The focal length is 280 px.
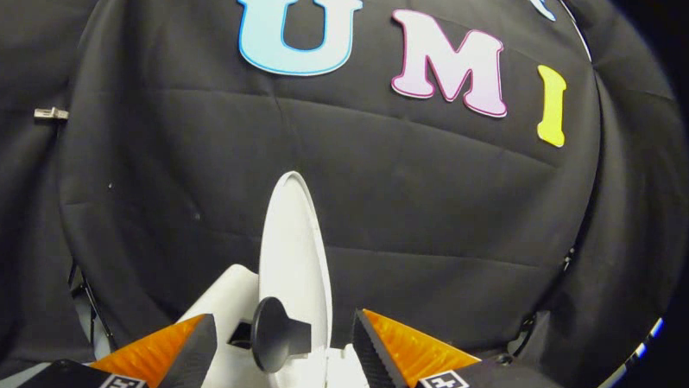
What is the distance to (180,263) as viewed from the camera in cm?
66.1

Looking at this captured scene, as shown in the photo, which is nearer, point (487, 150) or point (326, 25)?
point (326, 25)

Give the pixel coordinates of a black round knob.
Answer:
(273, 331)

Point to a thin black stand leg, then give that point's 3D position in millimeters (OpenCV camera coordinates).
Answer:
(94,307), at (-764, 414, 559)

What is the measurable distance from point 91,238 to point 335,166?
0.736 metres

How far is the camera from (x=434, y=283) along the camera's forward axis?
795mm

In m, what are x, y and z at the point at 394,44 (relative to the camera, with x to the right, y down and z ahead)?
(0.154, -0.454, 0.655)

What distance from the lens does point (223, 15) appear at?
555 mm

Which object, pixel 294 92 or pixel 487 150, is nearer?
pixel 294 92

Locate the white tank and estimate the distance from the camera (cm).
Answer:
[229,296], 38.7 cm

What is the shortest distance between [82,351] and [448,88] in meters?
1.540

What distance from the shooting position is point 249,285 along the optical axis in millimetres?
450

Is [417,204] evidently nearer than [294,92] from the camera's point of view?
No

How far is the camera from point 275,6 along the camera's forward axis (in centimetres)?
57.7

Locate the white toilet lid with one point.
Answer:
(293, 254)

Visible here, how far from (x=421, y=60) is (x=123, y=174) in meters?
0.882

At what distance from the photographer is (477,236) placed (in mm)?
784

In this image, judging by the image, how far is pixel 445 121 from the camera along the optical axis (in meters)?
0.710

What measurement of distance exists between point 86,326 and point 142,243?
517mm

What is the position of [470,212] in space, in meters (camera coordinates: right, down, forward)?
(0.371, 0.055, 0.766)

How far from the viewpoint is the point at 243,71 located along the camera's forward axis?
0.602 m
